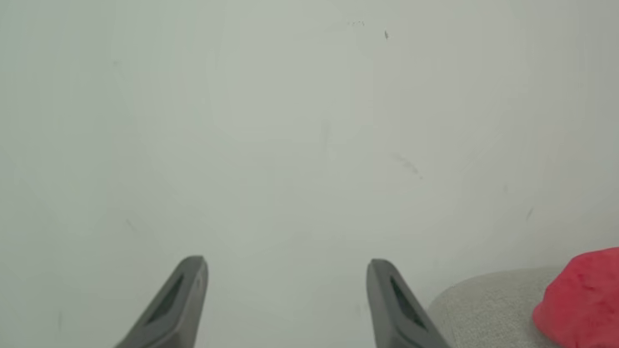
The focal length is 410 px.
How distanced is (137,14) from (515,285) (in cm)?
54.5

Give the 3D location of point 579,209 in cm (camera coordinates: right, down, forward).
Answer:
(35.6, 4.7, 55.1)

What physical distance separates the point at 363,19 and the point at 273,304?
1.400ft

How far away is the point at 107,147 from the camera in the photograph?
0.601 m

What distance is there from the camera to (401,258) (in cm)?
59.8

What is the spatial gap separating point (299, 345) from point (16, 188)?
526 mm

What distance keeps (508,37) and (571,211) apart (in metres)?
0.240

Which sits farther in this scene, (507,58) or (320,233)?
(320,233)

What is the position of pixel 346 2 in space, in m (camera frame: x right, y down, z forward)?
(0.041, -0.196, 0.517)

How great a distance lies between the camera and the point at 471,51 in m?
0.517

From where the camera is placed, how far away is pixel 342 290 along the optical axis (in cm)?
62.4

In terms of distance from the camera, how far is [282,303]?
2.112 ft

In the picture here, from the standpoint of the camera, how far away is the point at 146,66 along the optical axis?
0.564 meters

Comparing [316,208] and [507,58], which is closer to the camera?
[507,58]

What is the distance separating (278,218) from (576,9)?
0.434m

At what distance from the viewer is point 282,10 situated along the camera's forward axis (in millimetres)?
528

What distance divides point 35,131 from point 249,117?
0.327 m

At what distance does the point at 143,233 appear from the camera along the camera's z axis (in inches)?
24.96

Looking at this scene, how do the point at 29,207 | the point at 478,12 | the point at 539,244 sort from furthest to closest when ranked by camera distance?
the point at 29,207 > the point at 539,244 > the point at 478,12

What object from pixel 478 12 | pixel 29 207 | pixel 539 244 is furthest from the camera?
pixel 29 207

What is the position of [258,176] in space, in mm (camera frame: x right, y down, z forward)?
(-73, 5, 588)

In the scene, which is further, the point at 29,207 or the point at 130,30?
the point at 29,207

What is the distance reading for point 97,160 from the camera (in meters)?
0.608
